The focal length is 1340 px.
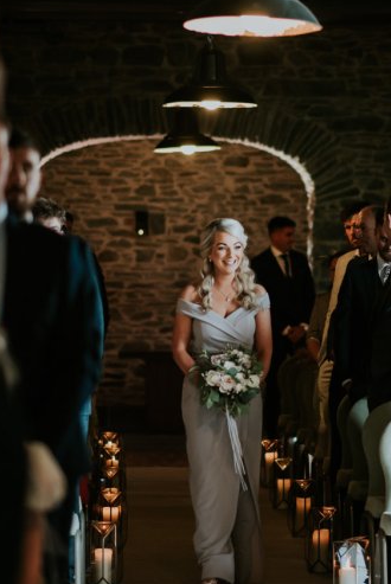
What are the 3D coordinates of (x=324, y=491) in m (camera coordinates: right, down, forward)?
(0.65, 1.00, 6.73)

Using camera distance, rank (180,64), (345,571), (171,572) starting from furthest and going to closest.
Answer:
(180,64) > (171,572) > (345,571)

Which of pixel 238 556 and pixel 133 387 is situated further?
pixel 133 387

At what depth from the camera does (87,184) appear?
51.5ft

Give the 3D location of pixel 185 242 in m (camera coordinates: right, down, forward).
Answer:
(-0.12, -0.59, 15.89)

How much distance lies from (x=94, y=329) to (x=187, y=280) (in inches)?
522

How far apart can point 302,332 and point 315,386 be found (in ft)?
10.8

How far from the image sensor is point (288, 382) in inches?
347

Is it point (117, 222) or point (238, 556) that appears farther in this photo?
point (117, 222)

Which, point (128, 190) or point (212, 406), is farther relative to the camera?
point (128, 190)

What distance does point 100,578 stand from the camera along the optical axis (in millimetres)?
5978

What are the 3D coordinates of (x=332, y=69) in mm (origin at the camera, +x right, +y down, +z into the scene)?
(1216, -1979, 11829)

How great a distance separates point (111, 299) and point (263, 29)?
432 inches

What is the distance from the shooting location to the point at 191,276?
628 inches

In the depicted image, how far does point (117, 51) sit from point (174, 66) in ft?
1.71

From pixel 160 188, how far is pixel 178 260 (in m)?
0.88

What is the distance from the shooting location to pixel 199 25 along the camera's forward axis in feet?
16.7

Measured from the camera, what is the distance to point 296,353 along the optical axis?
9196 mm

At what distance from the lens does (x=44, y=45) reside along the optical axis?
1172 cm

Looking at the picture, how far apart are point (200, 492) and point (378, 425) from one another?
0.92m

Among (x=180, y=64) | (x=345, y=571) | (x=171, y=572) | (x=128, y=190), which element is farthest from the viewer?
(x=128, y=190)

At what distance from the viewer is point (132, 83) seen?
1167cm

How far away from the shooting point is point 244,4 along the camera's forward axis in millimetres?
4797
